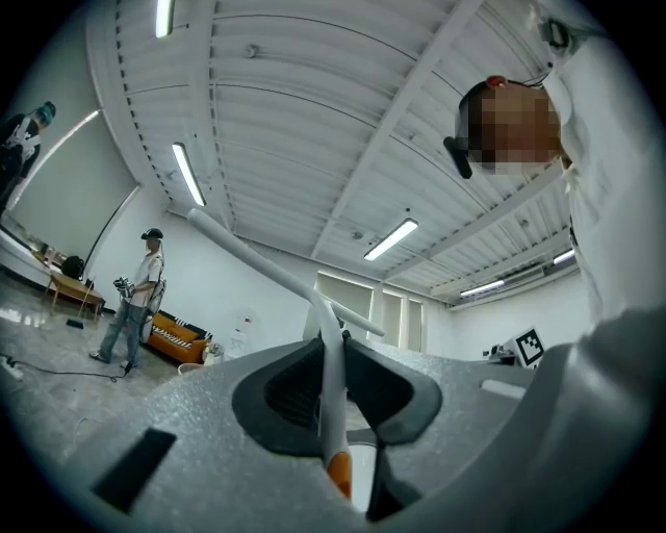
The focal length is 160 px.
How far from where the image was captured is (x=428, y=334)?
4.019 meters

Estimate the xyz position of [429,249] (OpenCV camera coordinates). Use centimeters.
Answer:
(180.7, -26.6, 267.2)

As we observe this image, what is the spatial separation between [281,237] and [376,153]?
2532 mm

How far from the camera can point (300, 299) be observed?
10.369 feet

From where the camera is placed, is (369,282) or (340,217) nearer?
(340,217)

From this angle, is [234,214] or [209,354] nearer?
[209,354]

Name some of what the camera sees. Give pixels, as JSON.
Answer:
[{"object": "handle", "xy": [331, 387]}, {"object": "blade", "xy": [250, 262]}]

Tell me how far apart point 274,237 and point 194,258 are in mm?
1784

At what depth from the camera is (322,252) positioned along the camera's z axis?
11.517ft

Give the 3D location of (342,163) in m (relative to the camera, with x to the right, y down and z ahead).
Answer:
(0.114, -1.128, 1.603)

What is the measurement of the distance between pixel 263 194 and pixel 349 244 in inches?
69.19

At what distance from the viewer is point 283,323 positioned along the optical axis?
285.5 cm

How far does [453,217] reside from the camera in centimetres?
188.5

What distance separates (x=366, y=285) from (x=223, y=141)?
3985 millimetres

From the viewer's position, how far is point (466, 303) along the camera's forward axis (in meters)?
4.087

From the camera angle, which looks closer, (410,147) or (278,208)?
(410,147)

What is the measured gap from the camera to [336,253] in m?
3.434

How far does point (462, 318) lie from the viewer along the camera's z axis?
4.300 meters
